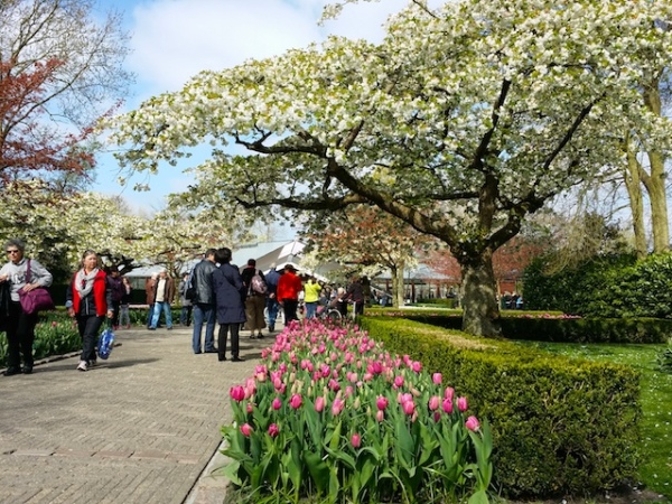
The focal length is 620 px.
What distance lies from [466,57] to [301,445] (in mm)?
8499

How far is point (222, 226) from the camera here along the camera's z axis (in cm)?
1423

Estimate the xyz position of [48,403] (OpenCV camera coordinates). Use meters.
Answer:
(-3.07, 1.62, 6.66)

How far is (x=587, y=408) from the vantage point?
4052 millimetres

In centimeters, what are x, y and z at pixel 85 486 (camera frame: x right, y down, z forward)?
(-158, 148, 395)

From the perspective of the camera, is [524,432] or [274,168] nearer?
[524,432]

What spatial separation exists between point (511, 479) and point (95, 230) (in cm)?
2858

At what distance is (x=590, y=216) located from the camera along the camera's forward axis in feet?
79.8

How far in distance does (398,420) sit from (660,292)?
20.4m

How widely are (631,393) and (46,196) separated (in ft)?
70.9

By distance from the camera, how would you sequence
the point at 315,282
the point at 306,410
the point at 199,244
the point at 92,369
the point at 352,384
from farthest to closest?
the point at 199,244, the point at 315,282, the point at 92,369, the point at 352,384, the point at 306,410

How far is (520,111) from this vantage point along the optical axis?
1150cm

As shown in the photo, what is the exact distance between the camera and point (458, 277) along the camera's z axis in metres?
60.7

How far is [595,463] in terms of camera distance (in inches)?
157

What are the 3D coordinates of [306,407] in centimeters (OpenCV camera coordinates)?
(-18, 95, 384)

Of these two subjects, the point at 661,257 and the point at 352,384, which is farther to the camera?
the point at 661,257

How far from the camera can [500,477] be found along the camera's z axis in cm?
404

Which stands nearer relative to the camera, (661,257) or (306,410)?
(306,410)

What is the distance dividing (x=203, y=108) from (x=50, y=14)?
14.5m

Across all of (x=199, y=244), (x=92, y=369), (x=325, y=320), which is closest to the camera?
(x=92, y=369)

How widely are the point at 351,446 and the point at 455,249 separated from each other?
9.30 m

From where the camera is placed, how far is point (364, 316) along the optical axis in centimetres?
1291

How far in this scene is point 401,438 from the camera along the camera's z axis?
11.6 ft
